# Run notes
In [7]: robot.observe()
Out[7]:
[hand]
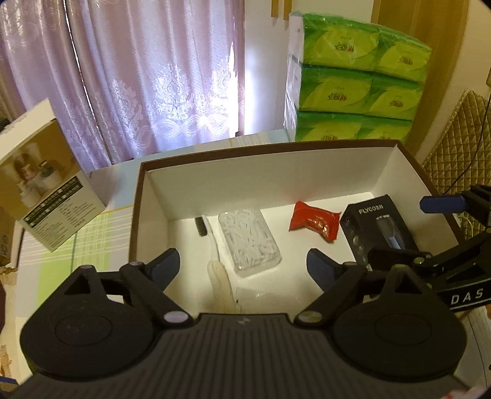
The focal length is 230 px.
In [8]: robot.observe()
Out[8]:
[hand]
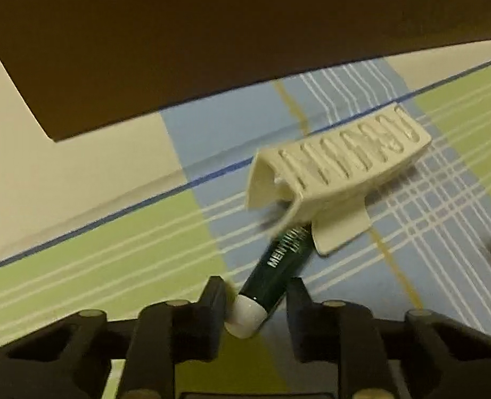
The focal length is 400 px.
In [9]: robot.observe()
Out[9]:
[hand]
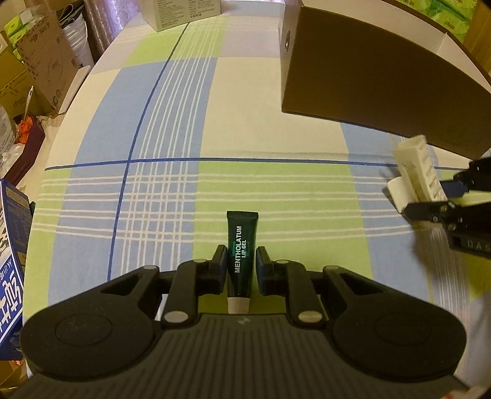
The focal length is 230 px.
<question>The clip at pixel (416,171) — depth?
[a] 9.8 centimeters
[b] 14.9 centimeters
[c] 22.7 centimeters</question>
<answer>b</answer>
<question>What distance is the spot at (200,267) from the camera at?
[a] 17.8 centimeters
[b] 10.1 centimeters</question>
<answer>b</answer>
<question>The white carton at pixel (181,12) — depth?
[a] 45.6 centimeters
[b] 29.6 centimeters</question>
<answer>b</answer>
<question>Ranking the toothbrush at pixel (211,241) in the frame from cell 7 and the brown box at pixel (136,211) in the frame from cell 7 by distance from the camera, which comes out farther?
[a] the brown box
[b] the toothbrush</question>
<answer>b</answer>
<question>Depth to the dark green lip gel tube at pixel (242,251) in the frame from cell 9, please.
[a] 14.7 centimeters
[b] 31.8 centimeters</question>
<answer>a</answer>
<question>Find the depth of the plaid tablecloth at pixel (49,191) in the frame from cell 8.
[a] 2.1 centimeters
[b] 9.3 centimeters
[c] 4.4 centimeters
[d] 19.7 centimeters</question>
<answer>d</answer>
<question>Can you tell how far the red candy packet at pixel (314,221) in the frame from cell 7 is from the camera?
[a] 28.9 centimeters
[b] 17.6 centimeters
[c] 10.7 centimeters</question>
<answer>a</answer>
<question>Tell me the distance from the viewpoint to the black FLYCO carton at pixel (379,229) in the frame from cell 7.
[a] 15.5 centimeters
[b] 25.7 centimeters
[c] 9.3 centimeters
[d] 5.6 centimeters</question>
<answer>b</answer>
